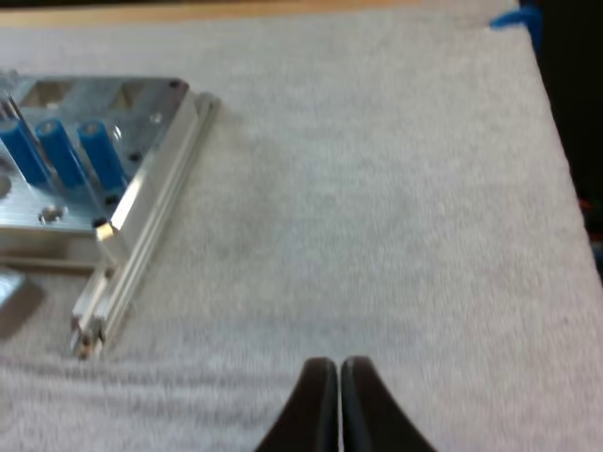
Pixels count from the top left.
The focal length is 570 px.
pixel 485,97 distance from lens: 54.1 cm
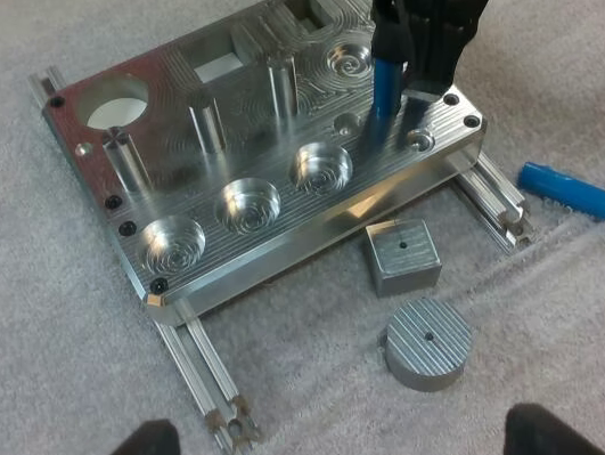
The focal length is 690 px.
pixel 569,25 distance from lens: 56.5 cm
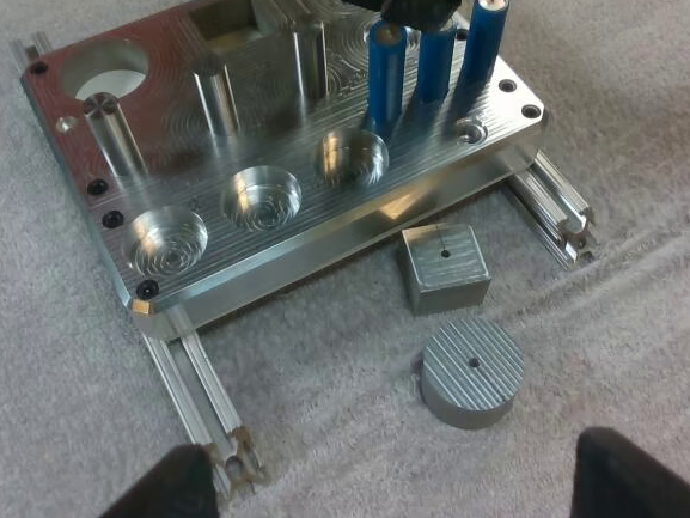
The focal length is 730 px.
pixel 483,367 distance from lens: 35.3 cm
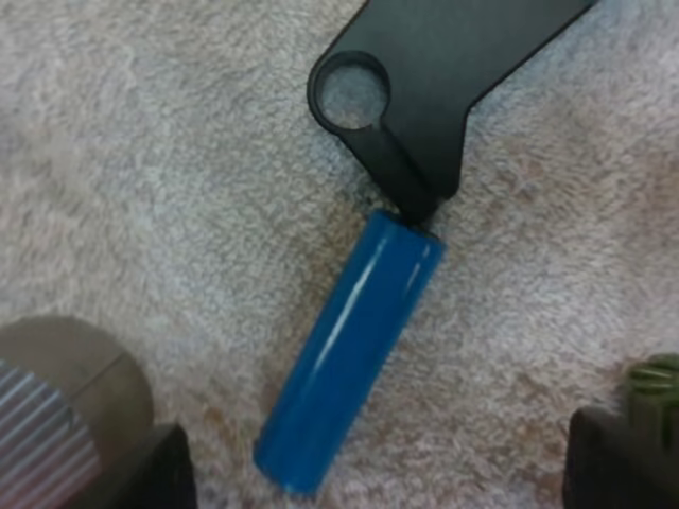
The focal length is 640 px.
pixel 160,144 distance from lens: 14.8 cm
